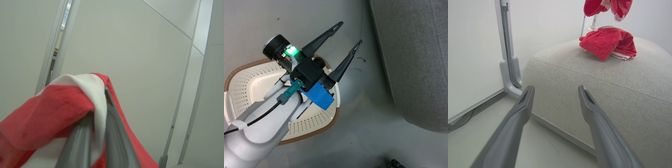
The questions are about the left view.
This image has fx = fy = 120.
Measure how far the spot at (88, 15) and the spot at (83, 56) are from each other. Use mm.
185 millimetres

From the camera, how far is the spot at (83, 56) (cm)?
52.2 centimetres

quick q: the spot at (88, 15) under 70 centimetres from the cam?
Yes

